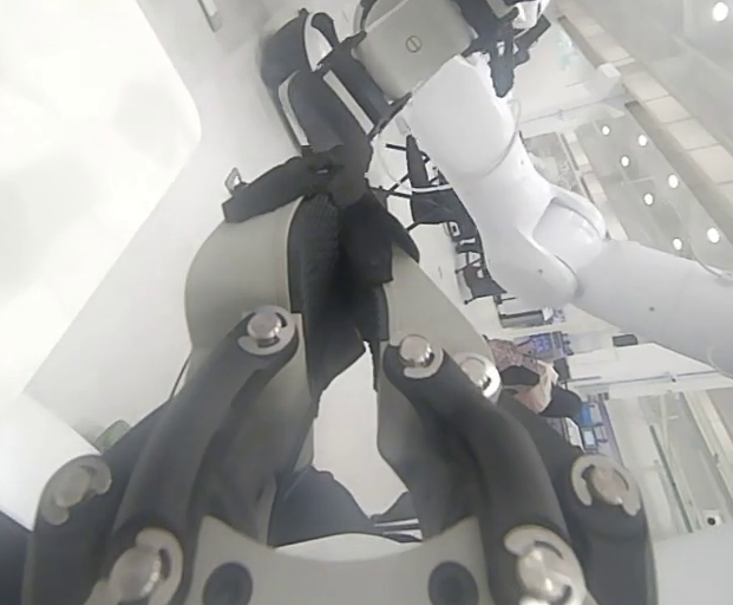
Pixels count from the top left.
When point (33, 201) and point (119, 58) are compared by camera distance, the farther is point (119, 58).
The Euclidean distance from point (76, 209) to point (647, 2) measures 320.4 inches.
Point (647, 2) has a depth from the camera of 252.1 inches.
